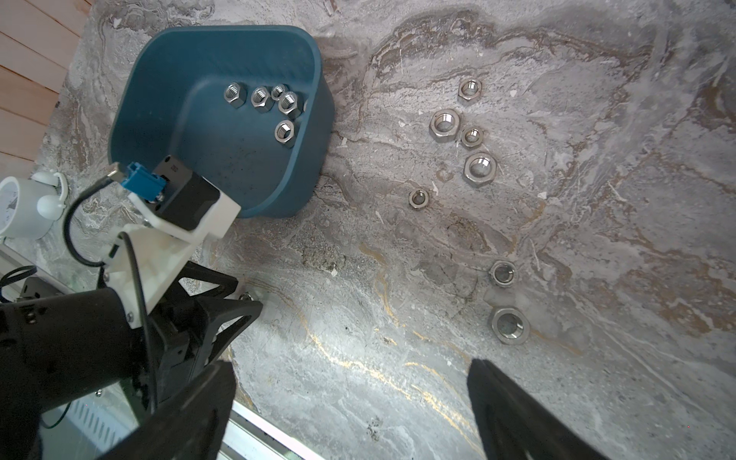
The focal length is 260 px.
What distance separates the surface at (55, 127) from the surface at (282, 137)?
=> roughly 49.2 cm
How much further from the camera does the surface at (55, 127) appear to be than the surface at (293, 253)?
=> roughly 19.3 cm
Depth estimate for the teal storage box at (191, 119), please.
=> roughly 34.1 cm
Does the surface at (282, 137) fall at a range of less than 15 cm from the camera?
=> no
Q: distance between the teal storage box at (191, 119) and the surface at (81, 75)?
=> roughly 31.5 cm
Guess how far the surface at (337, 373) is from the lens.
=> roughly 23.3 cm
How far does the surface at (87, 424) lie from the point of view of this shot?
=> roughly 32.0 cm
